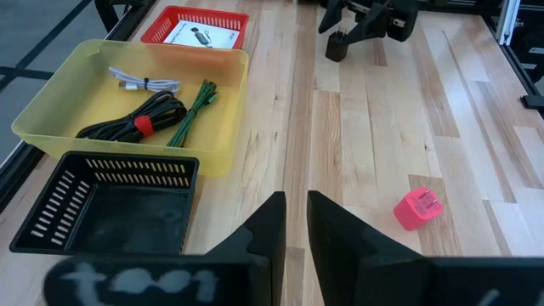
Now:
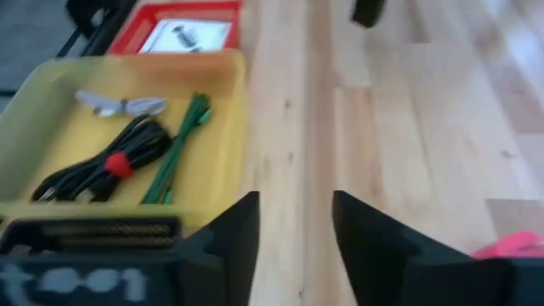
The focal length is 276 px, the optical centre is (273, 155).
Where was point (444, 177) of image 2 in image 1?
[383, 158]
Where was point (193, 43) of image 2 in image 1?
[207, 42]
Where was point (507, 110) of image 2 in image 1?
[431, 119]
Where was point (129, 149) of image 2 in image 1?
[152, 115]
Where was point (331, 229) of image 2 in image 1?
[301, 185]
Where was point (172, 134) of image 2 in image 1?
[187, 108]
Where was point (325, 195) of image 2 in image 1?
[299, 163]
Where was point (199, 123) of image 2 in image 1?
[208, 102]
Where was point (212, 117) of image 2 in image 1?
[217, 99]
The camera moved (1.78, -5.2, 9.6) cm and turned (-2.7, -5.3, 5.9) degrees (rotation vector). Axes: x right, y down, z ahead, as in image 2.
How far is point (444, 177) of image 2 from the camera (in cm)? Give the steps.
In image 1: (383, 158)
Lens distortion: small
Without the rotation = (383, 158) rotated by (2.7, 5.3, -5.9) degrees = (413, 132)
Parallax in y = 132 − 177 = -45 px
Pixels from centre = 132 − 155 = -23 px
Depth = (focal length × move down − pixels from centre × move ahead) / parallax = (276 × (-5.2) − (-23) × 9.6) / (-45) = (-1435.2 − (-220.8)) / (-45) = -1214.4 / (-45) = 27.0 cm
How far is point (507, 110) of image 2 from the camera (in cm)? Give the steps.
In image 1: (431, 119)
Lens distortion: small
Without the rotation = (431, 119) rotated by (2.7, 5.3, -5.9) degrees = (463, 85)
Parallax in x = 463 − 507 = -44 px
Pixels from centre = 463 − 273 = 190 px
Depth = (focal length × move right − pixels from centre × move ahead) / parallax = (276 × 1.78 − 190 × 9.6) / (-44) = (491.28 − 1824) / (-44) = -1332.72 / (-44) = 30.3 cm
